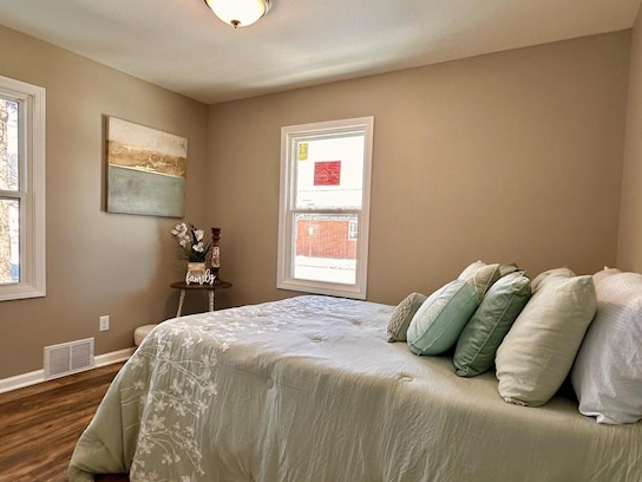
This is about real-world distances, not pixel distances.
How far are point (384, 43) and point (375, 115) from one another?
599 mm

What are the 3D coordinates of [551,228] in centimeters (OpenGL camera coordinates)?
(153, 8, -262)

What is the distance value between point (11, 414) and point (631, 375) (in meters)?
3.21

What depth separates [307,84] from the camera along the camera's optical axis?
11.7 feet

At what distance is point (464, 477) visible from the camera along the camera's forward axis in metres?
1.15

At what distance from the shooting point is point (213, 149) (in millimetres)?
4243

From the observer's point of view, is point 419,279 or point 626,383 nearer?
point 626,383

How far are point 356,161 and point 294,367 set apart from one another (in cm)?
228

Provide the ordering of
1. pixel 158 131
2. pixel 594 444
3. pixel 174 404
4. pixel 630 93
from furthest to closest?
pixel 158 131 > pixel 630 93 > pixel 174 404 > pixel 594 444

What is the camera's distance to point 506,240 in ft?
9.06

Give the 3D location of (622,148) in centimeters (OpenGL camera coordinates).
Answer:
(185, 57, -242)

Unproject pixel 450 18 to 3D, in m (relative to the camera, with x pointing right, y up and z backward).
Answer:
(0.78, 1.34, -2.42)

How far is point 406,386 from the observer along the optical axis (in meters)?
1.32

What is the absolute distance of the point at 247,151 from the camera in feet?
13.1

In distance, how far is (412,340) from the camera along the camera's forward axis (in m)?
1.63

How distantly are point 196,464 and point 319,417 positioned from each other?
2.11 feet

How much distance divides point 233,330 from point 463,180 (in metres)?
1.98

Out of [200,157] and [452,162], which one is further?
[200,157]

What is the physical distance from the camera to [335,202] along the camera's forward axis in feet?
11.6

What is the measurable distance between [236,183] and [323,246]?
1.16 meters

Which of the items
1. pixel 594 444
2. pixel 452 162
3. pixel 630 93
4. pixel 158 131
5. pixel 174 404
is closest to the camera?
pixel 594 444

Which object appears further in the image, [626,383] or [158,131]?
[158,131]

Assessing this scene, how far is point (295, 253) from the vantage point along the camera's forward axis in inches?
149
